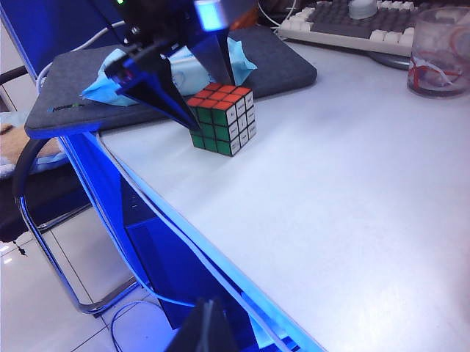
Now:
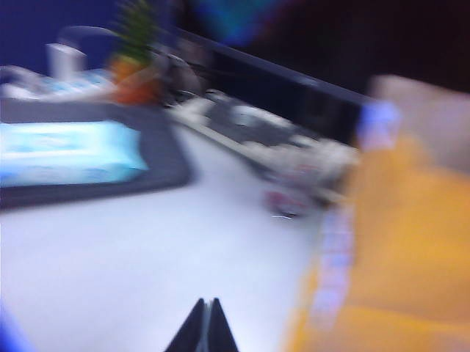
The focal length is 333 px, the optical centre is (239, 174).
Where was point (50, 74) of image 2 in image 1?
hidden
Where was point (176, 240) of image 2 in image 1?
[307, 130]
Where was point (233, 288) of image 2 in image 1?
[384, 164]
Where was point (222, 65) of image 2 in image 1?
out of view
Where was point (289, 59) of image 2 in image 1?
out of view
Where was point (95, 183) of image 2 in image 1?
hidden
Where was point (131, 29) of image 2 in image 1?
out of view
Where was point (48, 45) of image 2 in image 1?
out of view
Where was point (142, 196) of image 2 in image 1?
[262, 101]
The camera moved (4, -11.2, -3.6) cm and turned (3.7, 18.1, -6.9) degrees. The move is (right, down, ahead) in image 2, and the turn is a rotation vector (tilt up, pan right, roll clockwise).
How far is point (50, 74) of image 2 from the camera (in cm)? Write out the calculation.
Same point in image 1: hidden, so can't triangulate
Depth ≈ 73.0 cm
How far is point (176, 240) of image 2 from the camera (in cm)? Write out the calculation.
Same point in image 1: (307, 130)
Lens distortion: small
With the camera's turn undone = (307, 130) rotated by (-3.7, -18.1, 6.9) degrees = (204, 154)
Parallax in y = 154 − 240 = -86 px
Pixels from centre = 154 − 174 = -20 px
Depth = (focal length × move down − pixels from centre × move ahead) / parallax = (333 × (-11.2) − (-20) × (-3.6)) / (-86) = (-3729.6 − 72) / (-86) = -3801.6 / (-86) = 44.2 cm
